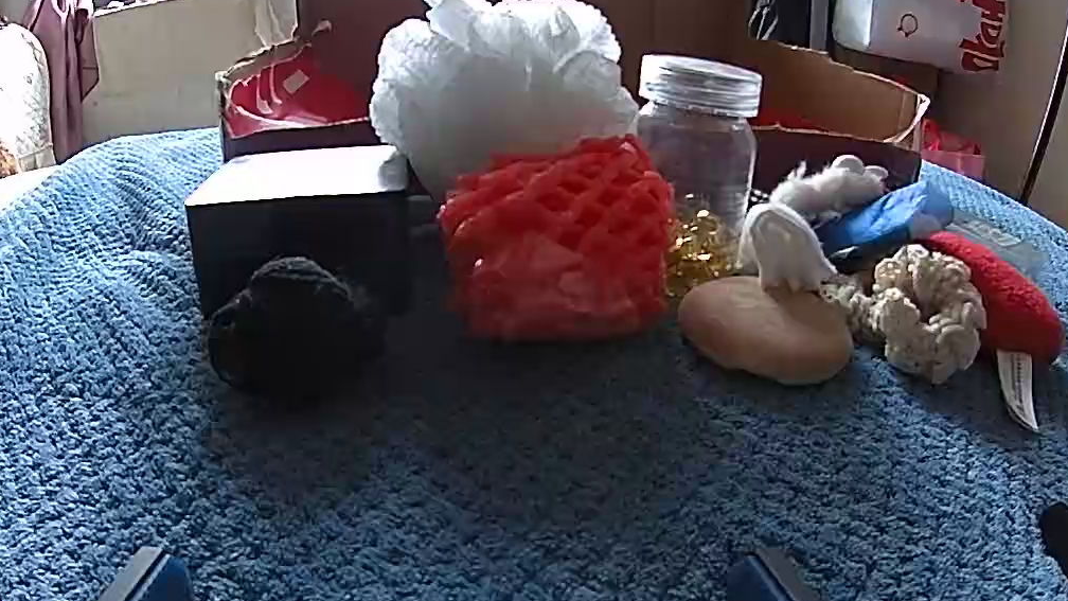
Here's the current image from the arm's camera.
- Scanning the image like a line of Arabic text, which would you come to first, the cream crochet scrunchie or the black knitted ball? Format: JSON
- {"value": "the cream crochet scrunchie"}
- Working right-to-left across the frame, which of the cream crochet scrunchie and the black knitted ball gets handled last, the black knitted ball or the cream crochet scrunchie? Format: JSON
- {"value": "the black knitted ball"}
